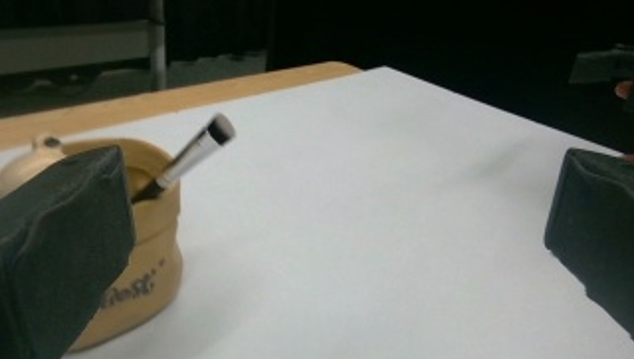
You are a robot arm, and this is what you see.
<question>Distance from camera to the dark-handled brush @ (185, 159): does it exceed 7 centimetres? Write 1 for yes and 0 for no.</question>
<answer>1</answer>
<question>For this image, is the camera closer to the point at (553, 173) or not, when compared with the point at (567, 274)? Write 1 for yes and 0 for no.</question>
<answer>0</answer>
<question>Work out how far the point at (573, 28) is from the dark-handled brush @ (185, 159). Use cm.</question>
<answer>97.4</answer>
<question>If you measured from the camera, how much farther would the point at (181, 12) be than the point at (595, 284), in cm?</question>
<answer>221.3</answer>
